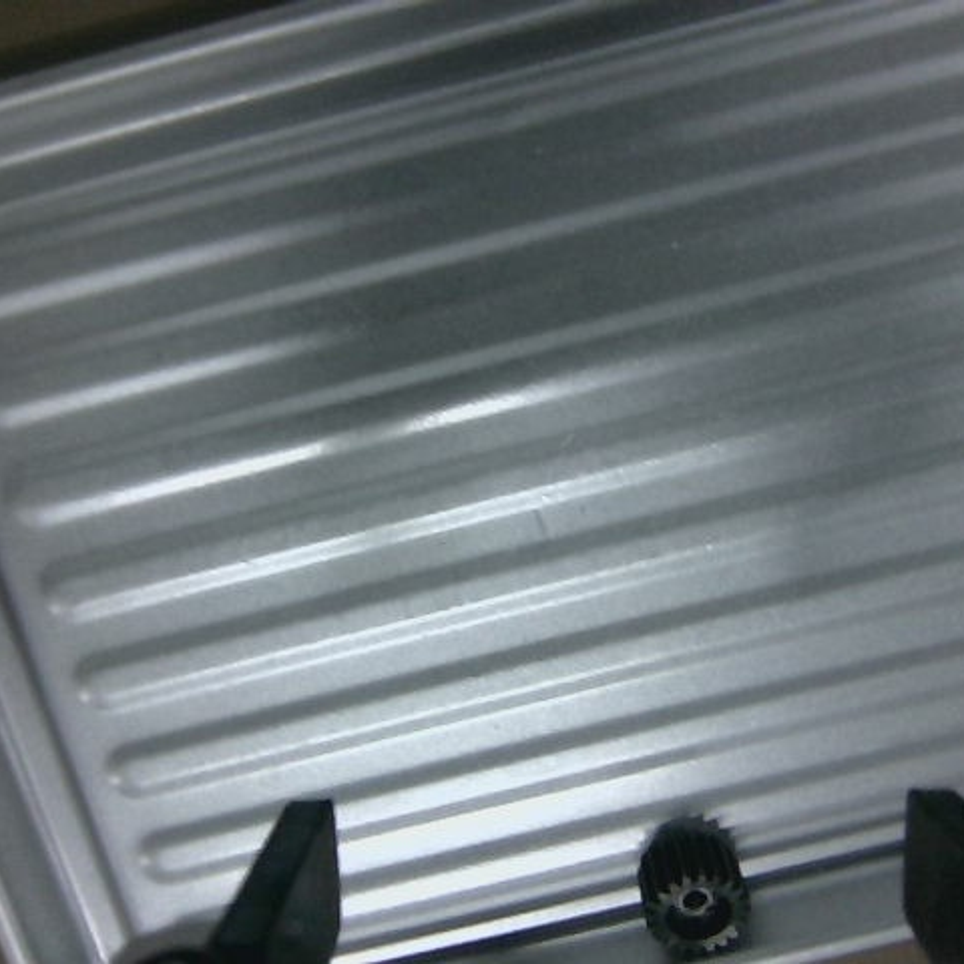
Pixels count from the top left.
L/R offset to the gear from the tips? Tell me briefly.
Something like 20 millimeters to the right.

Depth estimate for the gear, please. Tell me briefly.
Approximately 199 millimeters.

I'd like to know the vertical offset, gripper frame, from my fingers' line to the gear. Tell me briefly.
Nudge it 35 millimeters down.

